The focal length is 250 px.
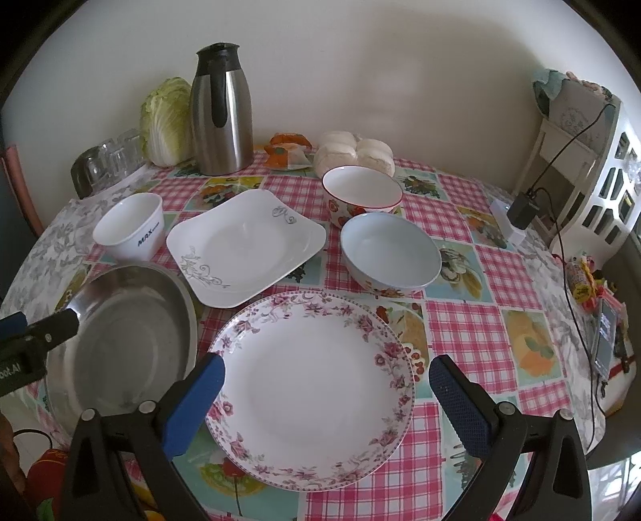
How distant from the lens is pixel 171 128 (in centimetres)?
36.1

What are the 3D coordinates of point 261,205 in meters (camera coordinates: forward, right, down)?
(0.335, -0.092, -0.111)

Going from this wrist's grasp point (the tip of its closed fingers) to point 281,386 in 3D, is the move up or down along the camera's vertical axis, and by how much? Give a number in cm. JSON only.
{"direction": "down", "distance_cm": 5.6}

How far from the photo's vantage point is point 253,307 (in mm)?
222

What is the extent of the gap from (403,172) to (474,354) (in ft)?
1.362

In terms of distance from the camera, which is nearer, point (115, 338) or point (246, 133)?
point (115, 338)

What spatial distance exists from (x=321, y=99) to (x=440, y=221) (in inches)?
15.80

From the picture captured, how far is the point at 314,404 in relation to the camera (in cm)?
19.5

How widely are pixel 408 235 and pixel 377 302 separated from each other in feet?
0.300

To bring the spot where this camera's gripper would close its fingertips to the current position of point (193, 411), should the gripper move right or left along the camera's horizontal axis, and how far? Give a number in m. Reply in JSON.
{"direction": "left", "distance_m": 0.048}

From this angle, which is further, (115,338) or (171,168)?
(171,168)

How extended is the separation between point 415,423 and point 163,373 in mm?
249

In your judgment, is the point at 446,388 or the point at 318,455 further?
the point at 318,455

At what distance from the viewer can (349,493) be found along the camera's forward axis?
0.148 m

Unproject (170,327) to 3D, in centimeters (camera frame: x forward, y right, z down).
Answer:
(22.6, -16.7, 4.8)

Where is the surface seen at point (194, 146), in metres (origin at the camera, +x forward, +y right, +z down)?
(0.389, -0.262, -0.273)

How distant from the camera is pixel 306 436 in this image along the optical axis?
177mm

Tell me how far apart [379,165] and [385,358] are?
0.326m

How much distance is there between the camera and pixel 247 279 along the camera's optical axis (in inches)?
10.58

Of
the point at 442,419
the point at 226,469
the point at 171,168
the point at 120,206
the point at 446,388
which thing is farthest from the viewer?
the point at 171,168

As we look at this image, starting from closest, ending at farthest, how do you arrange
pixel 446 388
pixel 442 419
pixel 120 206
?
pixel 446 388 → pixel 442 419 → pixel 120 206

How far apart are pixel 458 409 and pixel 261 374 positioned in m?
0.175

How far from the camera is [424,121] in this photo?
1.602 feet

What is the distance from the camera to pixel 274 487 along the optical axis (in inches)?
5.73

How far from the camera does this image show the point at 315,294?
238mm

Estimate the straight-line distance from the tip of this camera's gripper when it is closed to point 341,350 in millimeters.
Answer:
105

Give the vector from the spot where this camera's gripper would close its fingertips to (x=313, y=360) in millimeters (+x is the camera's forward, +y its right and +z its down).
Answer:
(91, -12, 36)
